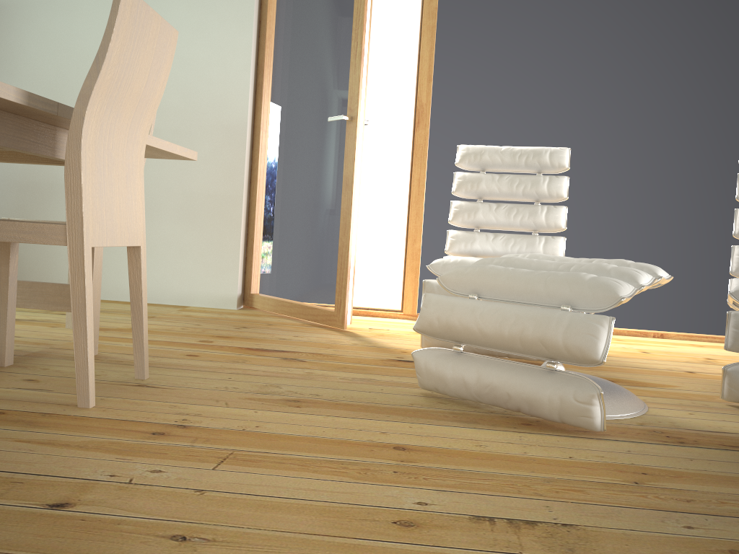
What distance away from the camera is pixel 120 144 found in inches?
67.4

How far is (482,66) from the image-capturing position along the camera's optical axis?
361cm

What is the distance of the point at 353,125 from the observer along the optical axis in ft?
9.83

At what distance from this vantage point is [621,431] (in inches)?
64.8

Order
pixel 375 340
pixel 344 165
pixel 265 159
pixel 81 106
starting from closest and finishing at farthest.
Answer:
pixel 81 106
pixel 375 340
pixel 344 165
pixel 265 159

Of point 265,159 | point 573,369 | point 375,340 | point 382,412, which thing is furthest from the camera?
point 265,159

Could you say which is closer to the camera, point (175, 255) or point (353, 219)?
point (353, 219)

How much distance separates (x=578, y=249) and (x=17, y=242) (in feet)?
9.47

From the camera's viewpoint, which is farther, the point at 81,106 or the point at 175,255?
the point at 175,255

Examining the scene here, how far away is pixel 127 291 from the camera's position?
12.0ft

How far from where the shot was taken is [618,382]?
2262 mm

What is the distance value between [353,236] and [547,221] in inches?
36.7

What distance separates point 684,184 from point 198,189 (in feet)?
8.89

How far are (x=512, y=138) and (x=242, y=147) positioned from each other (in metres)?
1.52

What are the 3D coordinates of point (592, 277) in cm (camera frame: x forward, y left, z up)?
(171, -60, -5)

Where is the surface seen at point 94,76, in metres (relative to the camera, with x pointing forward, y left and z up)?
(1.51, 0.65, 0.43)

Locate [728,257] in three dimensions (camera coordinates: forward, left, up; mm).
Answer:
(3536, -1985, 4)

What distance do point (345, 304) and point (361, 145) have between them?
757 millimetres

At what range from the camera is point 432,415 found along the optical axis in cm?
167

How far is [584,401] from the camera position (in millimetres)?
1548

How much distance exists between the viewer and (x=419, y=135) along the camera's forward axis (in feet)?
11.9

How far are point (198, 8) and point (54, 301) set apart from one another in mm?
2104

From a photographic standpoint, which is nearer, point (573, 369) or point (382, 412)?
point (382, 412)
